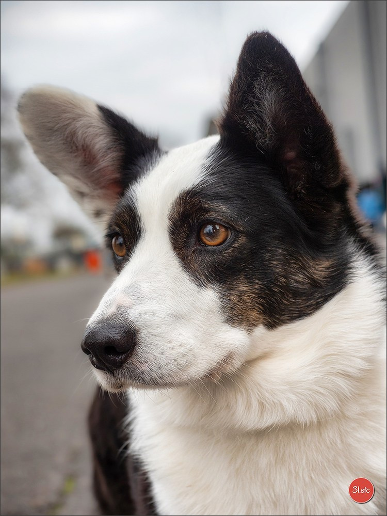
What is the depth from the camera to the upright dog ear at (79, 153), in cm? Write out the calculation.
Opposite edges: (19, 98), (131, 182)
Physical span across the line of sight ≈ 9.3 cm
Span in the image = sqrt((131 - 19)^2 + (182 - 98)^2) = 140 px
Focal length ≈ 1130 px
Depth = focal length * physical span / span in the image = 1130 * 9.3 / 140 = 75.1 cm
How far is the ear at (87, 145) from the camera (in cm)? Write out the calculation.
Opposite edges: (19, 98), (130, 183)
Physical span across the line of sight ≈ 9.3 cm
Span in the image = sqrt((130 - 19)^2 + (183 - 98)^2) = 140 px
Depth = focal length * physical span / span in the image = 1130 * 9.3 / 140 = 75.1 cm
